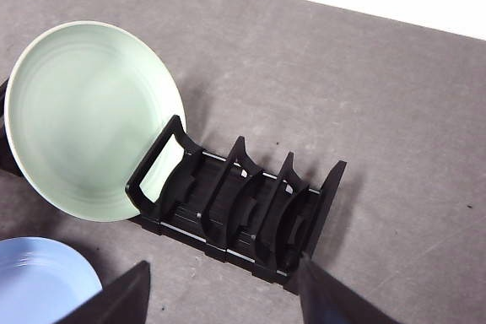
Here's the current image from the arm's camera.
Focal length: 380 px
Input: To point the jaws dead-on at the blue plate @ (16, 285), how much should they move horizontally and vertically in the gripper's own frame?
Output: Left by 21.5 cm / down by 17.3 cm
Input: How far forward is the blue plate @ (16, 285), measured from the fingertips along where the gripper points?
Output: 22.7 cm
